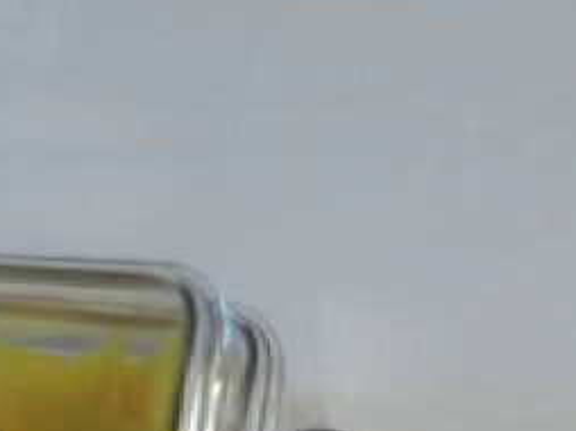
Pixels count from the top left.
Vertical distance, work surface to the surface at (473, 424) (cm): 0.0
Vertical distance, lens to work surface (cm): 19.8
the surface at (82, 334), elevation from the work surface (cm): 4.4
